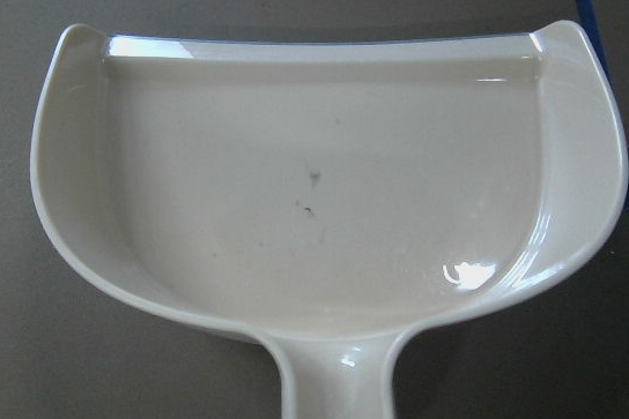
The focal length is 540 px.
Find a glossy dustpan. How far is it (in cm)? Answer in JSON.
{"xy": [320, 202], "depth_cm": 25.9}
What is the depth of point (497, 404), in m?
0.259
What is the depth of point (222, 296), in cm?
24.4
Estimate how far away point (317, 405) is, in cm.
15.2
